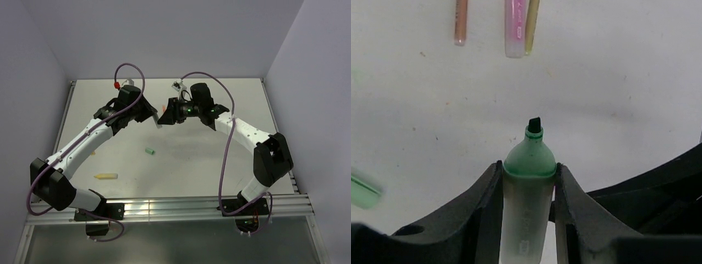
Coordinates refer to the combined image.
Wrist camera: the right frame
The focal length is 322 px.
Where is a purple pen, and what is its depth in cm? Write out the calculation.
Location: (517, 1)
Edge pixels: (505, 1), (525, 1)
Apparent span = 525 - 505 = 20 px
Actual span: about 2.2 cm
Distance = focal length * actual span / apparent span = 322 * 2.2 / 20 = 35.4 cm
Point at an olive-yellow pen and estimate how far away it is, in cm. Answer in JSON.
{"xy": [535, 2], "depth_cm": 38.4}
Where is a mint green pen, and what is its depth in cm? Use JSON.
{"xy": [527, 205], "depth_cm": 14.7}
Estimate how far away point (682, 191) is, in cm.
17.7
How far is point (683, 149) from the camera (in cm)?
66.1
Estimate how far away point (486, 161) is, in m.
0.383
